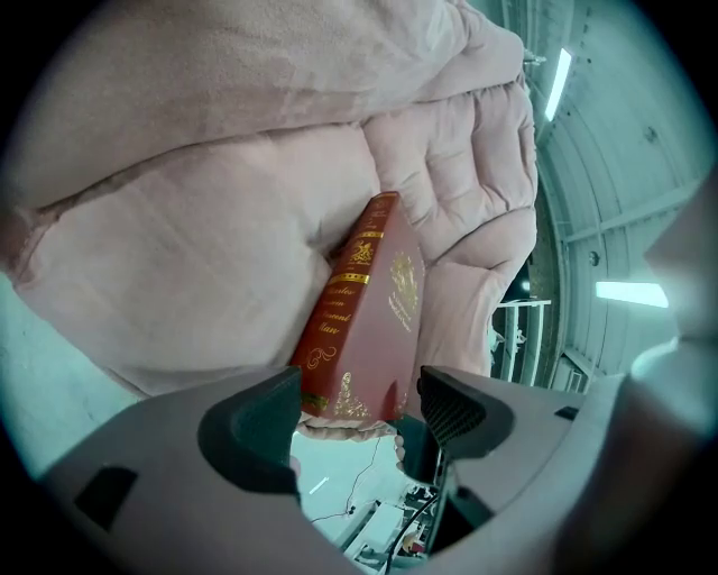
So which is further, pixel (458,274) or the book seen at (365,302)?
pixel (458,274)
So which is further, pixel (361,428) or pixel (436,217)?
pixel (436,217)
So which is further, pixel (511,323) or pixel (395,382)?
pixel (511,323)
